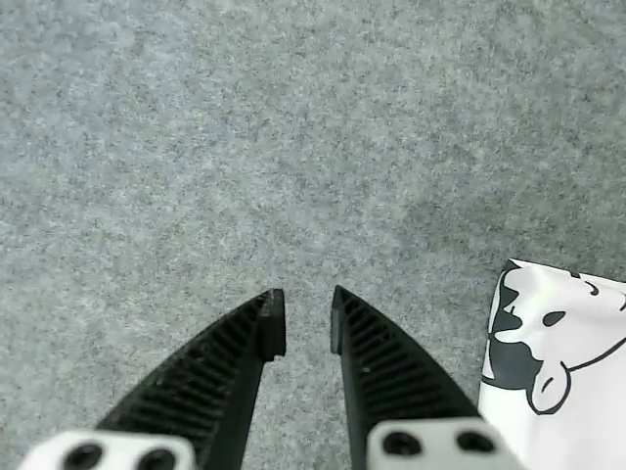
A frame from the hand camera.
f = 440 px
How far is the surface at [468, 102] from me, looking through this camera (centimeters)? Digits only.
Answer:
21.5
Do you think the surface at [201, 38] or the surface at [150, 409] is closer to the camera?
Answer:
surface at [150, 409]
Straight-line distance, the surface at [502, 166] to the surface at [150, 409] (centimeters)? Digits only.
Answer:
19.1
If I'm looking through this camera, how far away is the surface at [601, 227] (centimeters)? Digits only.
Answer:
21.0
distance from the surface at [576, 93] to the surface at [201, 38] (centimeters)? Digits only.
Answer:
18.4
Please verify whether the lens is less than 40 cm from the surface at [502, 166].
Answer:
Yes.
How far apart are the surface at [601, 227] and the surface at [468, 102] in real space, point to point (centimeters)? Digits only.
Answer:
8.6
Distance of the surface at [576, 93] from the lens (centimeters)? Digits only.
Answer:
20.8
